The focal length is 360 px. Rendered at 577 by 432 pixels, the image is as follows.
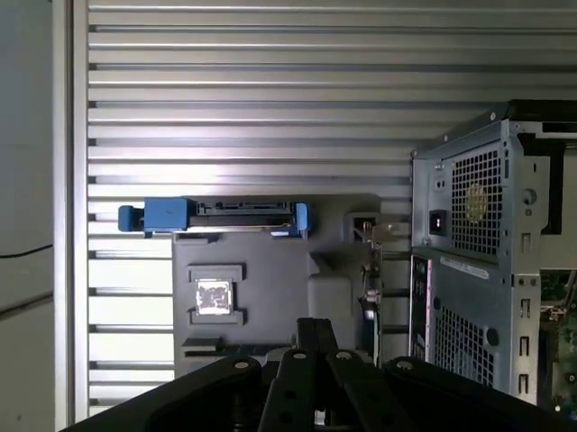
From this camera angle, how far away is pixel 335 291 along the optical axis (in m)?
0.23

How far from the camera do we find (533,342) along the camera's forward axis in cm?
20.4

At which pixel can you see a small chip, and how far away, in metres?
(213, 297), 0.355 metres

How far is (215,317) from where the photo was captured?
0.36 m

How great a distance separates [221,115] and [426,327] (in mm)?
289

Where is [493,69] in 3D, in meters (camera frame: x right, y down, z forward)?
(0.215, -0.159, 0.371)

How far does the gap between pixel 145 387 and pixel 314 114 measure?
34.1 centimetres

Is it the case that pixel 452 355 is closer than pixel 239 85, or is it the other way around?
pixel 452 355

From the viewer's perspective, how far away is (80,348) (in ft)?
1.23

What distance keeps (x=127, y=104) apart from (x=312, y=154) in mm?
201

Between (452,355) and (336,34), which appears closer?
(452,355)

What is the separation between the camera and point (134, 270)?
1.229ft

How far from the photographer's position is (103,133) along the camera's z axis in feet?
1.22

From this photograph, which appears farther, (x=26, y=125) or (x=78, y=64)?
(x=26, y=125)

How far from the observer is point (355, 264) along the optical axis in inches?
14.46

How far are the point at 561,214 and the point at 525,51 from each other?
256 mm

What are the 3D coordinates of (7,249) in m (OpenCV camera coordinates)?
(-0.941, 0.099, 1.178)

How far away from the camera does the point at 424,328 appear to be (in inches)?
12.85
